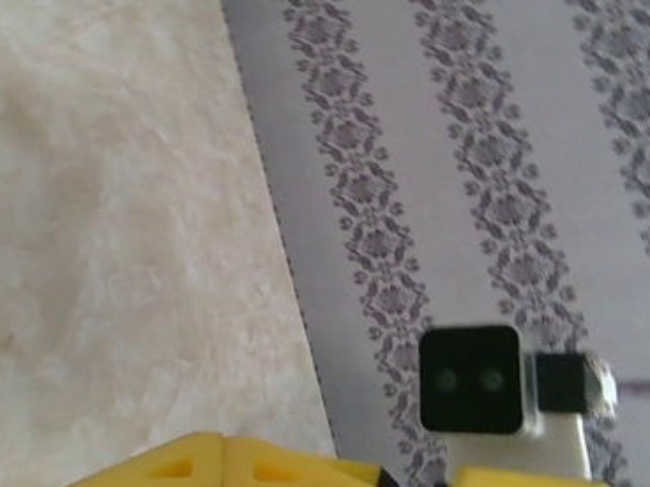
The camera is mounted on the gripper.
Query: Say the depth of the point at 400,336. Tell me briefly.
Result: Maybe 73.6 centimeters.
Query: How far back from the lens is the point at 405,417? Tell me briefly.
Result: Roughly 73.5 centimeters.
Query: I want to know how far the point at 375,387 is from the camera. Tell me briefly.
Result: The point at 375,387 sits about 74.4 centimeters away.
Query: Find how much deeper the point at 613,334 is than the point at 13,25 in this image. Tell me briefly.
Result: 28.8 centimeters more distance.
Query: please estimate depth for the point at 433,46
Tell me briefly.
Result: It's roughly 71.6 centimeters from the lens.
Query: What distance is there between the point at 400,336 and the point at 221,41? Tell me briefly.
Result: I'd say 34.9 centimeters.
